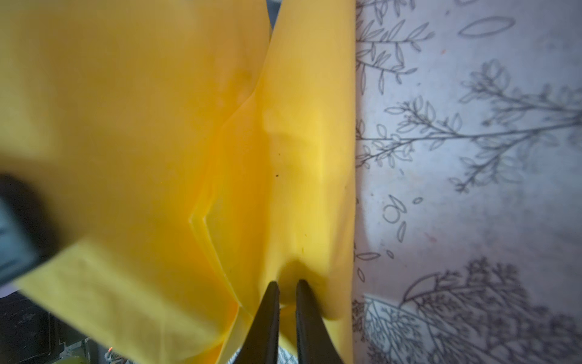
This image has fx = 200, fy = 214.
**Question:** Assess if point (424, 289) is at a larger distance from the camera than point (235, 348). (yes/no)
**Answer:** no

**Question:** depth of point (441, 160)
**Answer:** 65 mm

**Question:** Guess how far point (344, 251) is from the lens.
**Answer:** 81 mm

